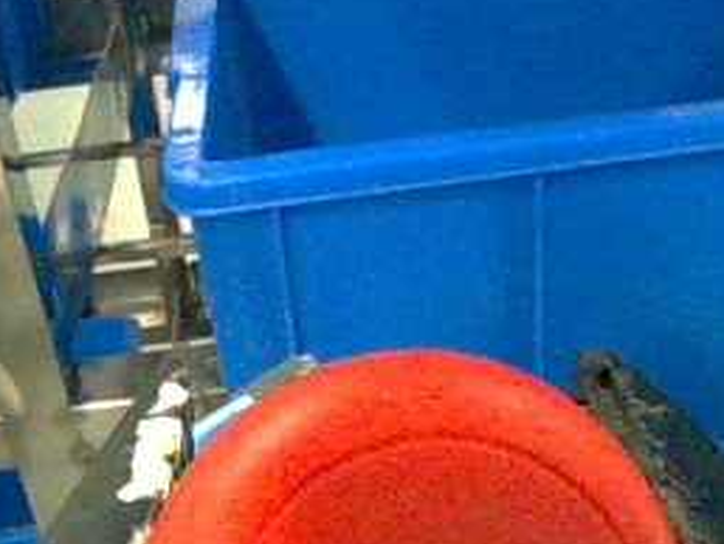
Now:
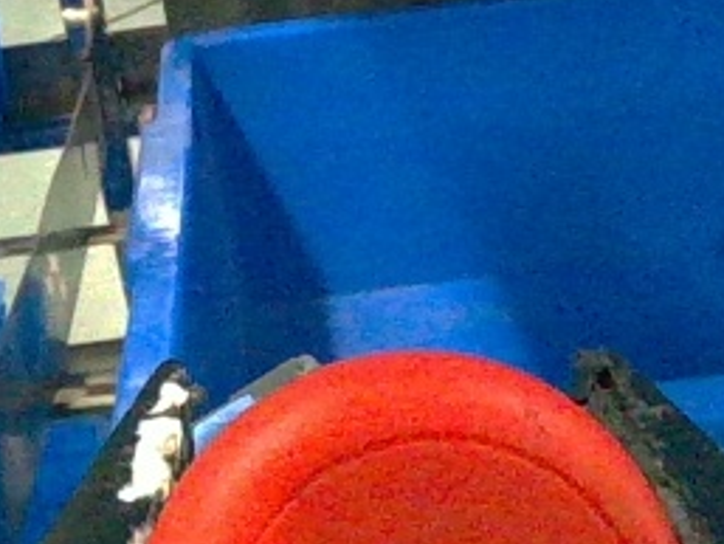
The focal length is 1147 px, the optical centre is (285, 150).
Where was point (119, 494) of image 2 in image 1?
on the gripper
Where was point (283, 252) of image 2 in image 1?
[291, 129]
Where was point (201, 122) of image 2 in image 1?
[224, 4]
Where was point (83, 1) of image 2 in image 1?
out of view
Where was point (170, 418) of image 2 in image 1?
on the gripper
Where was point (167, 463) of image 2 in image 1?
on the gripper
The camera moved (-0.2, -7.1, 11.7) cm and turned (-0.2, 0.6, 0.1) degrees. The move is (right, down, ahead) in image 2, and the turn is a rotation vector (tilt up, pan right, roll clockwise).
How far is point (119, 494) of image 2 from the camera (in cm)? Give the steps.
Same point in image 1: it moves with the camera, so can't triangulate
Depth by eye ≈ 7.5 cm
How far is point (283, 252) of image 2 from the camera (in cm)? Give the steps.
Same point in image 1: (291, 129)
Lens distortion: small
With the camera's turn undone = (291, 129) rotated by (0.2, -0.6, -0.1) degrees = (279, 125)
Shift in y = 125 - 252 = -127 px
Pixels from centre = 125 - 150 = -25 px
Depth = (focal length · move down - pixels from centre · move ahead) / shift = (1147 · (-7.1) - (-25) · 11.7) / (-127) = (-8143.7 - (-292.5)) / (-127) = -7851.2 / (-127) = 61.8 cm
